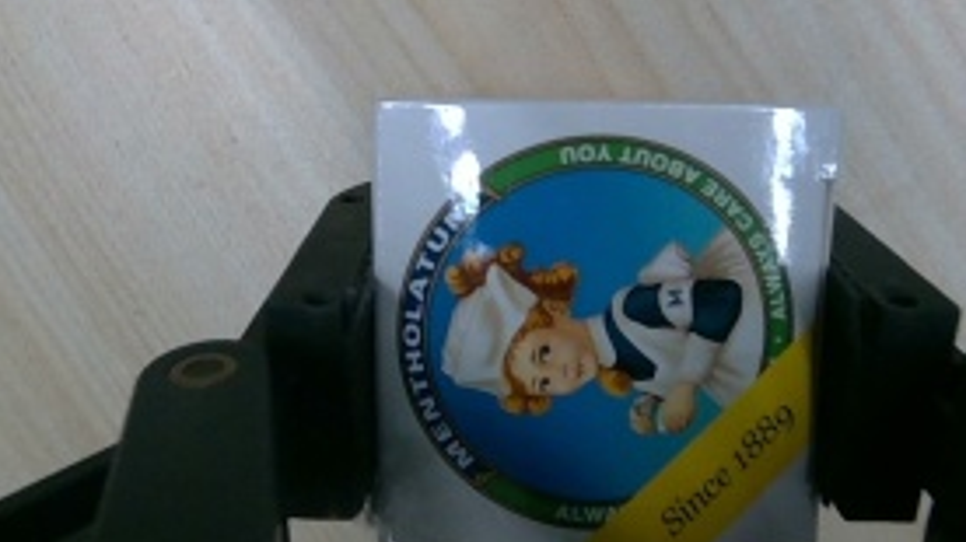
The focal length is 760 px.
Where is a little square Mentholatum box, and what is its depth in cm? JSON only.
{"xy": [600, 232], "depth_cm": 7.7}
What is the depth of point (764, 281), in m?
0.078
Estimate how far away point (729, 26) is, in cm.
13.5
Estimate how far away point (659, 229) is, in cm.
7.7
